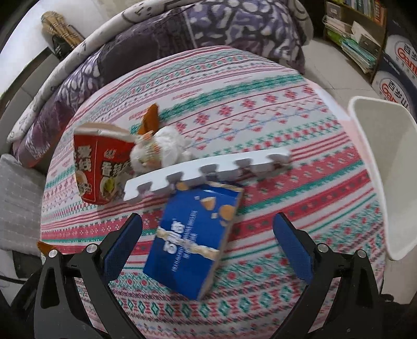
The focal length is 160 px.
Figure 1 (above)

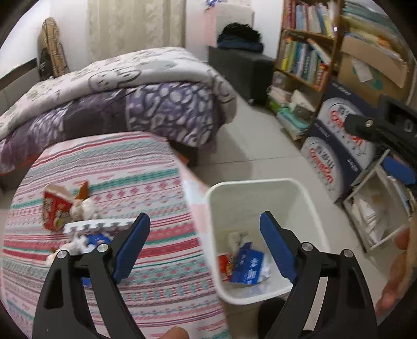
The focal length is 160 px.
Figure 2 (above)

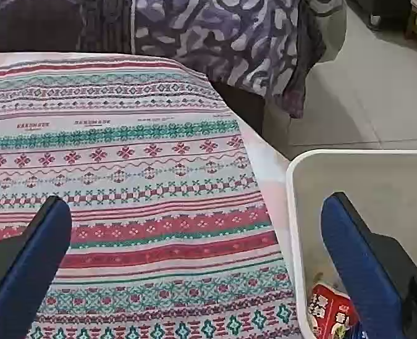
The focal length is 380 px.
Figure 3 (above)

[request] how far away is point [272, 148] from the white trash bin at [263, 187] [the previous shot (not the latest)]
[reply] 0.582 meters
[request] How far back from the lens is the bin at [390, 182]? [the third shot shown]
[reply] 0.397 meters
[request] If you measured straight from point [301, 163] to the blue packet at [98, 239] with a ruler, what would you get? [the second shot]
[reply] 0.913 meters
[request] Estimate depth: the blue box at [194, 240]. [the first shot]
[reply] 0.114 meters
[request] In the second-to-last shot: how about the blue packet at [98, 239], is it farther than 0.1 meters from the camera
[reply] Yes
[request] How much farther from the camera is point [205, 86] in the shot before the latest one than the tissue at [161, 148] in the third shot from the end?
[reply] 0.339 meters
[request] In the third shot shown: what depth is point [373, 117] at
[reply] 0.855 meters
